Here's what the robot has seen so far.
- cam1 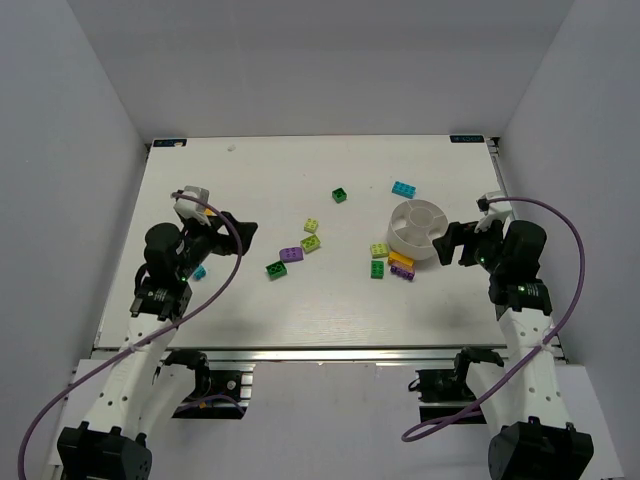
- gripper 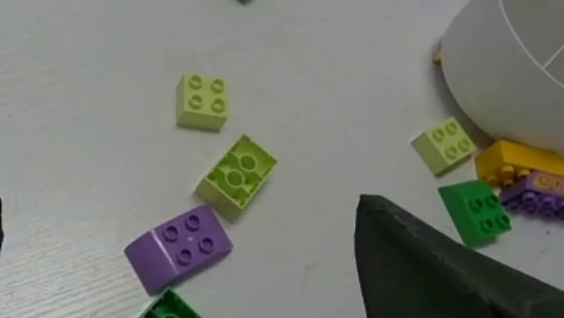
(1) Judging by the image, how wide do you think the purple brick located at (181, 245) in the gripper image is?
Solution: From the image, the width of the purple brick located at (181, 245) in the gripper image is estimated at 1.3 in.
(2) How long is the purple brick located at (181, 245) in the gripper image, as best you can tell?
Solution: Tip to tip, the purple brick located at (181, 245) in the gripper image measures about 2.4 in.
